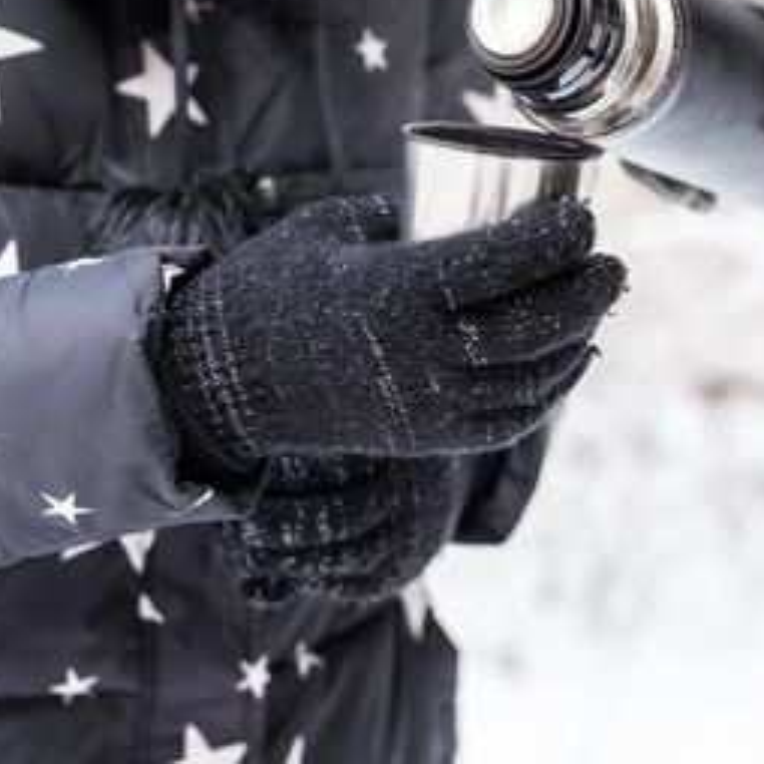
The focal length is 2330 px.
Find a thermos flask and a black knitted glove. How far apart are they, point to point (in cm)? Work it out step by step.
Thermos flask: at (681, 82), depth ≈ 88.6 cm
Black knitted glove: at (383, 338), depth ≈ 83.6 cm
Offset across the image ≈ 14.6 cm
Depth offset = 88.6 − 83.6 = 5.0 cm
Total distance = √(offset across the image² + depth offset²) = √(14.6² + 5.0²) = 15.4 cm
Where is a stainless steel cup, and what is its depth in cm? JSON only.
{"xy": [485, 175], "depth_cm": 83.3}
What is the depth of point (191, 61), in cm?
106.3
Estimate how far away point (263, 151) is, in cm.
108.1
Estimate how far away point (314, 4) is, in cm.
109.2
